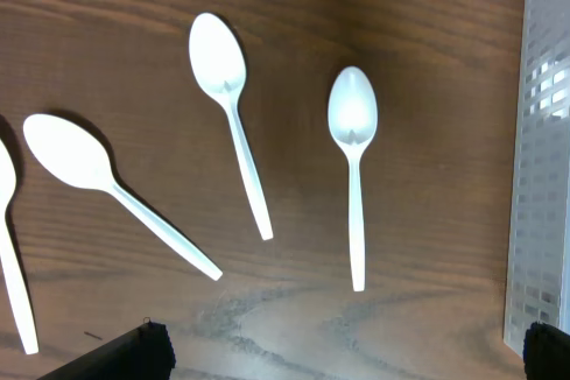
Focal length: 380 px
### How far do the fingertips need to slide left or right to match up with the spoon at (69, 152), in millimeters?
196 mm to the left.

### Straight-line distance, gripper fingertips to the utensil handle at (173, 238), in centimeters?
Approximately 22.5 cm.

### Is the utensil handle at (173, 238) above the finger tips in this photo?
Yes.

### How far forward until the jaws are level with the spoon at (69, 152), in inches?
Approximately 7.4 in.

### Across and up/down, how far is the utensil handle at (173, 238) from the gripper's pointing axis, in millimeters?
126 mm to the left; 70 mm down.

